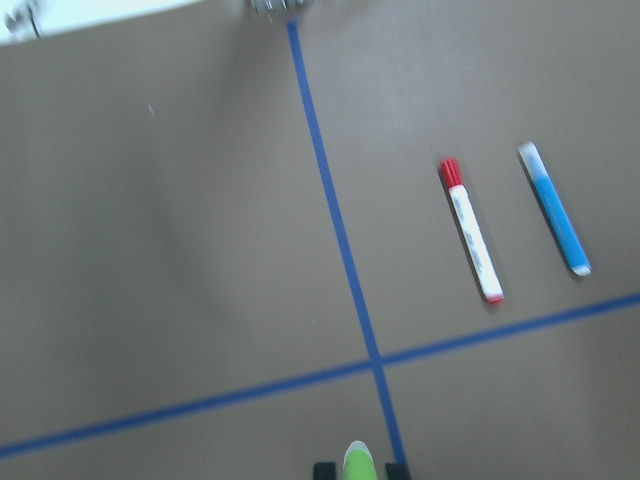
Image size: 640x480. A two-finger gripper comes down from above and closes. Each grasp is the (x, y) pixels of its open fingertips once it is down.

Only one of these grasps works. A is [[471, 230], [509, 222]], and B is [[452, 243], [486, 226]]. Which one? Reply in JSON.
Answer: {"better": "B", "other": "finger_hits_object"}

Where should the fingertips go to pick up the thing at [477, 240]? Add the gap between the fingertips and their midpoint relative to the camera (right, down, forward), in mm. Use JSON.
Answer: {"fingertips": [[450, 233], [486, 224]], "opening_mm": 36, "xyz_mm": [144, -9, 447]}

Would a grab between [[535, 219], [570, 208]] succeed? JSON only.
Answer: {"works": true}

